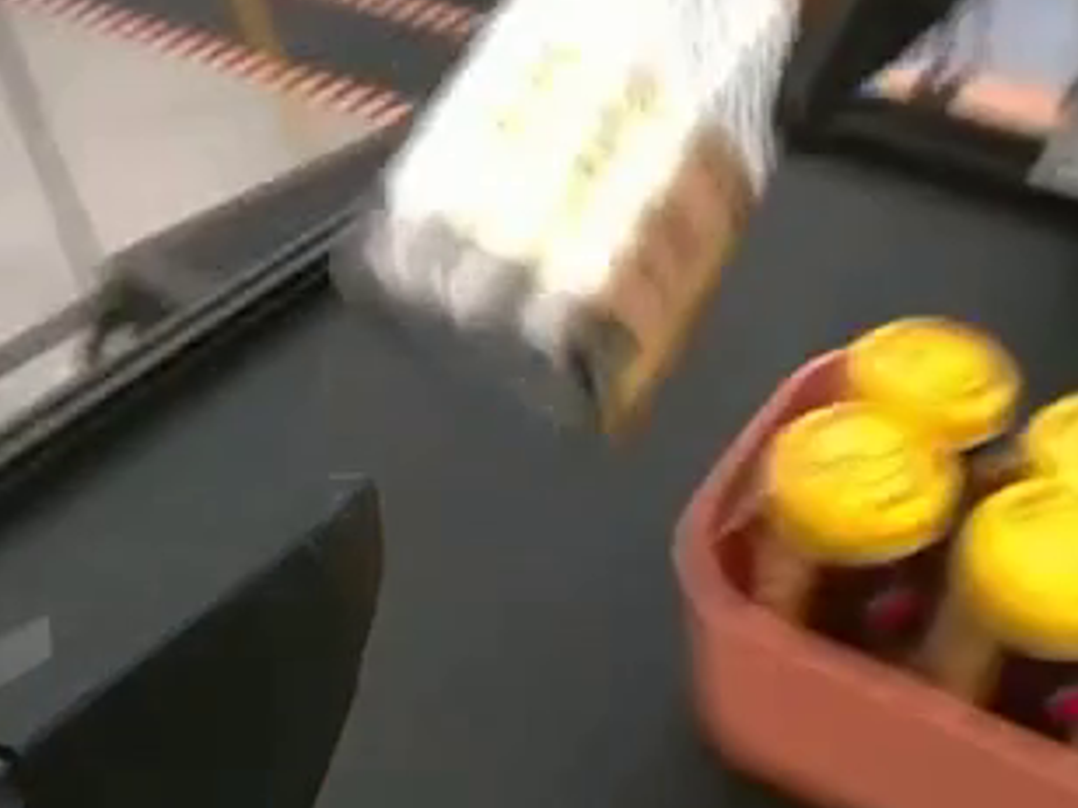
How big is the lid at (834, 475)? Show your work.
Real span ≈ 5.2 cm
Edge pixels: (772, 444), (944, 530)
Apparent span = √((944 - 772)² + (530 - 444)²) = 192 px
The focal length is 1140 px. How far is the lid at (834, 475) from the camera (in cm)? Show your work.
Distance = focal length · real span / apparent span = 1140 · 5.2 / 192 = 30.9 cm
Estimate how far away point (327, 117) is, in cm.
248.9
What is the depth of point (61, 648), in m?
0.071
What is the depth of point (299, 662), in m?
0.089
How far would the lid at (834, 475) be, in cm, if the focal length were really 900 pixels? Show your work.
Distance = focal length · real span / apparent span = 900 · 5.2 / 192 = 24.4 cm
